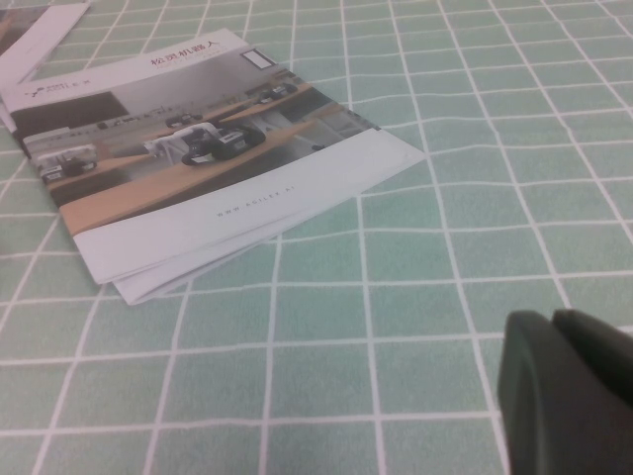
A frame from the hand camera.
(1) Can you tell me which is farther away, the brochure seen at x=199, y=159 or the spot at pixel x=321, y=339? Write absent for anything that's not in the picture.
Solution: brochure seen at x=199, y=159
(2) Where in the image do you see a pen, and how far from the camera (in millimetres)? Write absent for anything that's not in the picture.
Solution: absent
